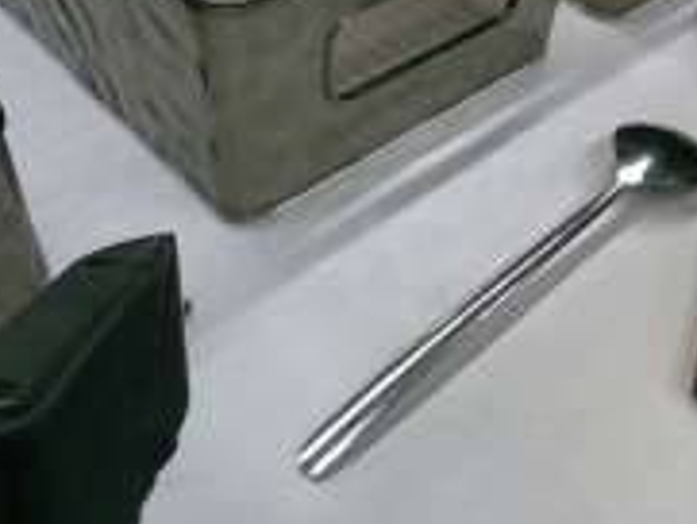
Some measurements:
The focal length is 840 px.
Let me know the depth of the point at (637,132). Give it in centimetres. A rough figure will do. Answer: approximately 27 centimetres
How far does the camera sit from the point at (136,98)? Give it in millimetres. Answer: approximately 264 millimetres
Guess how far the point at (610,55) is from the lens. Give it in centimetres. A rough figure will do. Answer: approximately 32 centimetres
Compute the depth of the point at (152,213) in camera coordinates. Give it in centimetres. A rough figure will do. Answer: approximately 26 centimetres
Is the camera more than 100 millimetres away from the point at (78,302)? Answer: no
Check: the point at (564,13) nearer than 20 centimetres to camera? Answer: no
